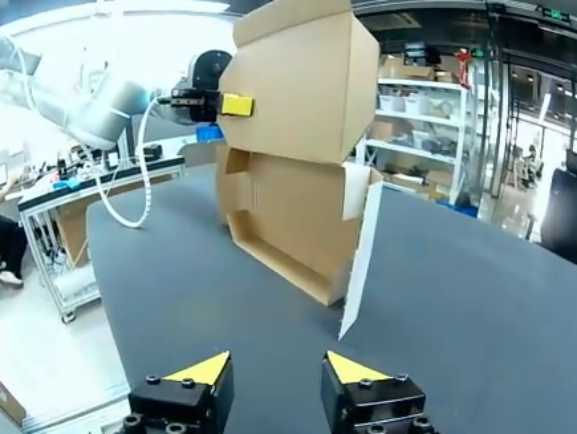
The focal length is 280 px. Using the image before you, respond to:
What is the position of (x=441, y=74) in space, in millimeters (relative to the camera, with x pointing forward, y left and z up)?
(2102, -1415, 1387)

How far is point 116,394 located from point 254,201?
102.8cm

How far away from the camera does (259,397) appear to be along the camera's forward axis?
0.547 feet

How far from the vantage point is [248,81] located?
0.303 meters

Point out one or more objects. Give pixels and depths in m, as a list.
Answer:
- box [296, 193]: 0.333 m

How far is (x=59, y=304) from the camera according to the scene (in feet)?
3.586

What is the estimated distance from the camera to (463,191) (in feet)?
7.838

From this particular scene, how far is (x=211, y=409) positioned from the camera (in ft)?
0.237

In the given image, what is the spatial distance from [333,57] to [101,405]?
48.72 inches

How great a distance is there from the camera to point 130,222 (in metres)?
0.490

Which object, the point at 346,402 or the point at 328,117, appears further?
the point at 328,117

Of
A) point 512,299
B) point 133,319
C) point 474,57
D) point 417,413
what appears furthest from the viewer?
point 474,57

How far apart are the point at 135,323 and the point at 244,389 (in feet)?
0.448

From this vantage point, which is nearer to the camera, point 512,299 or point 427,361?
point 427,361

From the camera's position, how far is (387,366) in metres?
0.192

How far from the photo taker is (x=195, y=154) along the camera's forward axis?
6.189 feet

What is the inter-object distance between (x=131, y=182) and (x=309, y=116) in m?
1.333

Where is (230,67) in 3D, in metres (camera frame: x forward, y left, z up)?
(0.332, 0.075, 0.204)
